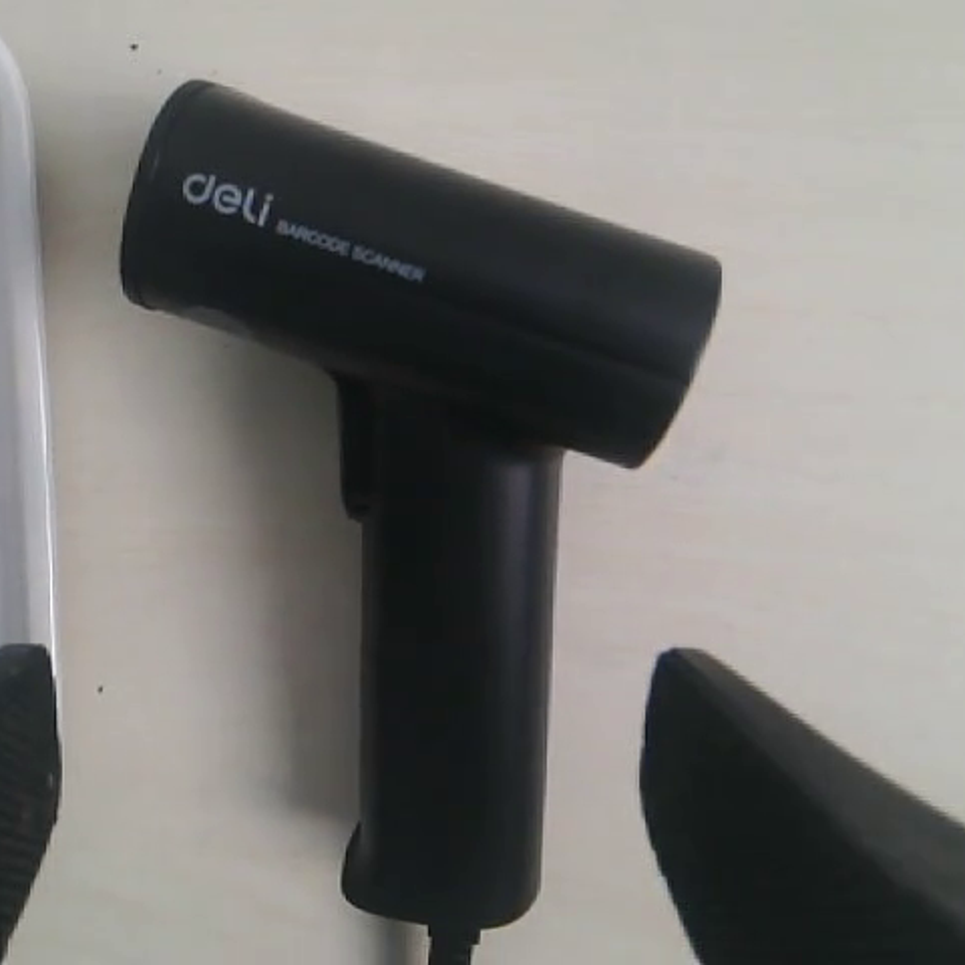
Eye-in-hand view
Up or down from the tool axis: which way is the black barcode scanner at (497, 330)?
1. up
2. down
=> 1. up
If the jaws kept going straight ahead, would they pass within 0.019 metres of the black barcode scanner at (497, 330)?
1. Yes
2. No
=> 2. No
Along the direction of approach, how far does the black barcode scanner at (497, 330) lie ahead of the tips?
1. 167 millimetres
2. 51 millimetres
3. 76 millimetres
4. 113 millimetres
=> 2. 51 millimetres
